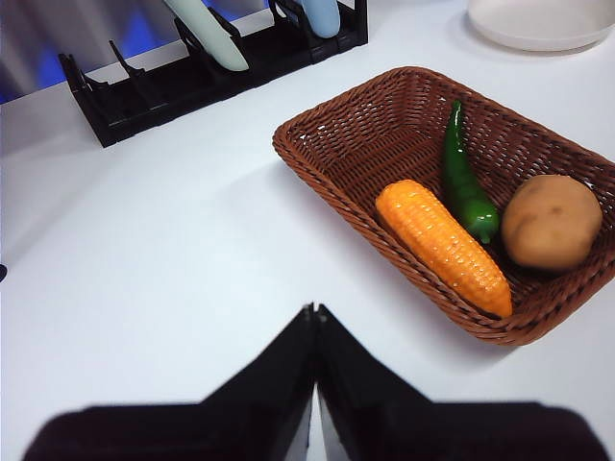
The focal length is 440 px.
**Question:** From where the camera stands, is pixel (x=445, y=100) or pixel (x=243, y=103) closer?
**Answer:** pixel (x=445, y=100)

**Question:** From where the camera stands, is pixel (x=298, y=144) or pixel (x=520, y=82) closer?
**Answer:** pixel (x=298, y=144)

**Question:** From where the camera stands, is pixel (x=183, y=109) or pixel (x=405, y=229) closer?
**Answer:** pixel (x=405, y=229)

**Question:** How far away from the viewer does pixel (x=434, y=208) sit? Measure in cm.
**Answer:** roughly 34.0 centimeters

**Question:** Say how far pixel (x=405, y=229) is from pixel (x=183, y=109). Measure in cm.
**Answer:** roughly 37.1 centimeters

